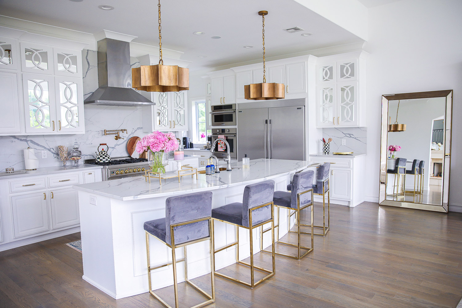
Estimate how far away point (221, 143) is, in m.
6.531
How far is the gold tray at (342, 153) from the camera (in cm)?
531.6
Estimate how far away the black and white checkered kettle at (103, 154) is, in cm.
471.5
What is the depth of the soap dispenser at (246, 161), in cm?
382.4
